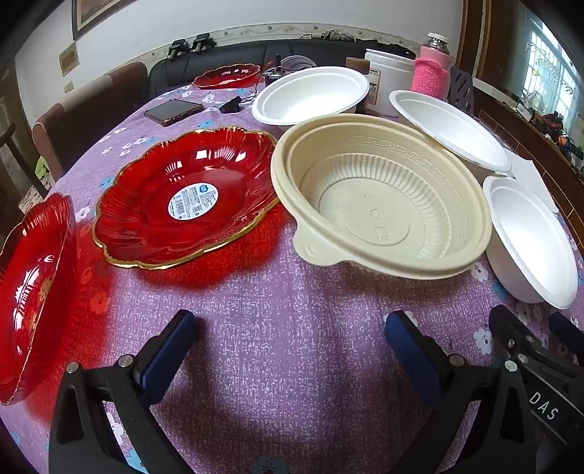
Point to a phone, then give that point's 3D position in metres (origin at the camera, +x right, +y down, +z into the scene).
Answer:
(173,111), at (-0.206, -0.236, 0.300)

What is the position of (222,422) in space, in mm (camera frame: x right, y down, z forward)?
(-33, 83, 78)

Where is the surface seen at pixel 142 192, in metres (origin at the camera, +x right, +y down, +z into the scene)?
(-0.135, -0.048, 0.167)

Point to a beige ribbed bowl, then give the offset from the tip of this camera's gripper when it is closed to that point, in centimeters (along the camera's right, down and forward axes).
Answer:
[379, 197], offset (7.0, -7.4, 3.5)

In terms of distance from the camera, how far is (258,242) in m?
0.140

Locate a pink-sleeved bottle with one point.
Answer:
(430, 69)

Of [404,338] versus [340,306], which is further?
[340,306]

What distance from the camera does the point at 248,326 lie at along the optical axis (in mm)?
109

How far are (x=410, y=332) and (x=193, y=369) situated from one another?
10.4 cm

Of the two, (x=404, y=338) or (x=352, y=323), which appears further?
(x=352, y=323)

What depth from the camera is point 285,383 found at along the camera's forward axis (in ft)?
0.300

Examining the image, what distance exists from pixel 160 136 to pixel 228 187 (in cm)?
19.4

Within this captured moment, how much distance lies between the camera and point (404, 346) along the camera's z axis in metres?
0.082

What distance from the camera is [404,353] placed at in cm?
8.1

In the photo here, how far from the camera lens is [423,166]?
15.4 centimetres

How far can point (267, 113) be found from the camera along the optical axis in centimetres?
22.1

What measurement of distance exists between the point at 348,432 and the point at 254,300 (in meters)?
0.085

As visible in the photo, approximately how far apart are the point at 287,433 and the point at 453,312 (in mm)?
117

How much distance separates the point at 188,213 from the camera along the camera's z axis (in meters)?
0.156

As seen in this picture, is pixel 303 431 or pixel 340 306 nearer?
pixel 303 431

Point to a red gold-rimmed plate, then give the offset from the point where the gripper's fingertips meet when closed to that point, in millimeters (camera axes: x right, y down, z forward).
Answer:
(186, 197), offset (-86, -75, 37)

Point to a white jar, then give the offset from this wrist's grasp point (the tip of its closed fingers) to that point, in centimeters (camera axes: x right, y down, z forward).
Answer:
(390,80), offset (14.5, -27.7, 10.7)
